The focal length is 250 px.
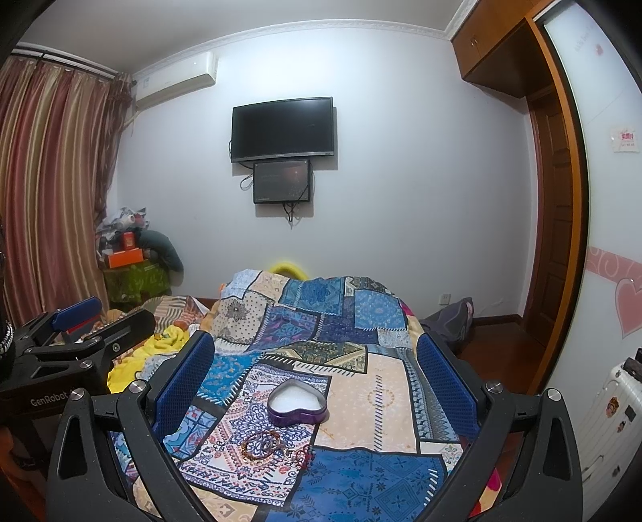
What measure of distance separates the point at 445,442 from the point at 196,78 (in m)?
2.398

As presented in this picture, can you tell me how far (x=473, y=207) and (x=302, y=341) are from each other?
163.3cm

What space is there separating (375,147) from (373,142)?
0.035 meters

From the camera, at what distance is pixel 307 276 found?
5.867ft

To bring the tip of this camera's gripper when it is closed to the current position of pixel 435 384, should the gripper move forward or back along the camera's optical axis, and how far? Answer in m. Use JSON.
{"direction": "back", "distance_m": 0.041}

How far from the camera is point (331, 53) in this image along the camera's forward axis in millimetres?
1372

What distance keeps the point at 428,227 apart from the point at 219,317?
145.7cm

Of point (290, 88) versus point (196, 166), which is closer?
point (290, 88)

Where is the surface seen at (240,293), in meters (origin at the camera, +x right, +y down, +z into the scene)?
(-0.286, 0.111, 0.945)

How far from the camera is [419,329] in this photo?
33.43 inches

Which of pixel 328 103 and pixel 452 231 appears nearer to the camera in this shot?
pixel 328 103

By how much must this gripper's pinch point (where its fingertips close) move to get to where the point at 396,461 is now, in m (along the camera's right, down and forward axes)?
(0.119, 0.244, 0.127)

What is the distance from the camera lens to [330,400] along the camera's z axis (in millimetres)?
419

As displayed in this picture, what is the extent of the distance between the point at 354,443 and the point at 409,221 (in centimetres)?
155.6

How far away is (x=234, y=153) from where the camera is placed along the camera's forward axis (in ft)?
5.116

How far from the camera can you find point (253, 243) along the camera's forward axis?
69.91 inches

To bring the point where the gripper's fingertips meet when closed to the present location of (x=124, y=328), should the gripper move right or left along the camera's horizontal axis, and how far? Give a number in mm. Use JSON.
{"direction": "left", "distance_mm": 112}

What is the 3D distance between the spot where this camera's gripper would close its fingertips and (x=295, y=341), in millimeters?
560

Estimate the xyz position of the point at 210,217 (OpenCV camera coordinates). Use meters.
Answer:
(-0.780, -0.371, 1.763)

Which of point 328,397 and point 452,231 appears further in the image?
point 452,231

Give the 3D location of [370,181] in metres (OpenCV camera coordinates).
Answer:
(0.394, -0.570, 1.583)

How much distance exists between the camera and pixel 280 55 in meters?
1.410

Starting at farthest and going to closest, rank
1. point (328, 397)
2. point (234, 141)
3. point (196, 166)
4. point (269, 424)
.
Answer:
point (196, 166) > point (234, 141) > point (328, 397) > point (269, 424)

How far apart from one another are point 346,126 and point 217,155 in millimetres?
978

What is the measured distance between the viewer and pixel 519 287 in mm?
1611

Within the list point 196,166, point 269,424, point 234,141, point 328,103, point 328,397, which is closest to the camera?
point 269,424

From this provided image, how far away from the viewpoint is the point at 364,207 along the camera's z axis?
1.629 m
